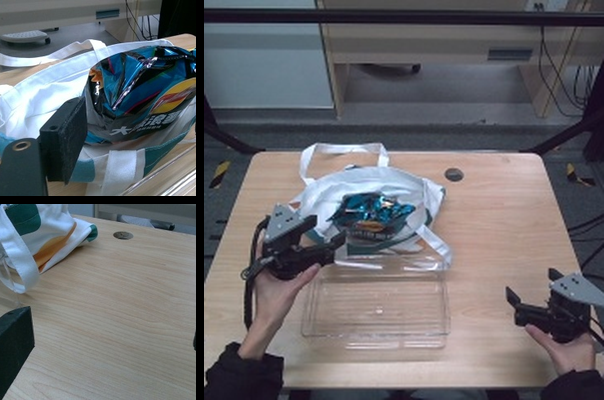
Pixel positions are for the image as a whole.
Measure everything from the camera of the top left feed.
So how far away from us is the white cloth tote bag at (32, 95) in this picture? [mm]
289
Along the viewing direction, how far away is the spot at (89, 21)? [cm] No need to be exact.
142
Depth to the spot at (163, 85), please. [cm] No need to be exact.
15
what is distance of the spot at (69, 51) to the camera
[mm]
461
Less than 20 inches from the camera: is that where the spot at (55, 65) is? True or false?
True
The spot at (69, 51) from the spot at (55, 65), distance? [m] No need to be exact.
0.15
